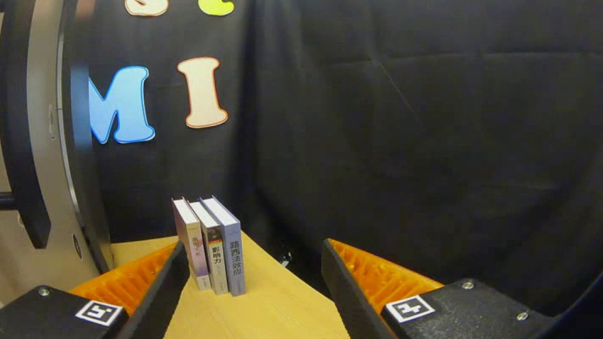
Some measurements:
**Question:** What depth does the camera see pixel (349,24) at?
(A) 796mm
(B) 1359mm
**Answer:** A

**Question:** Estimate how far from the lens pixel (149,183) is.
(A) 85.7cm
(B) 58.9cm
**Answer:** A

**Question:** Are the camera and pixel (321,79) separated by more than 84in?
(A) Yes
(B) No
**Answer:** B

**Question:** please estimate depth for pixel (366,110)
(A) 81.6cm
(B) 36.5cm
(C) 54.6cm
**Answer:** A

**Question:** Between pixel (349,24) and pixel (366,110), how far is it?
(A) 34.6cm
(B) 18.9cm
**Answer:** A

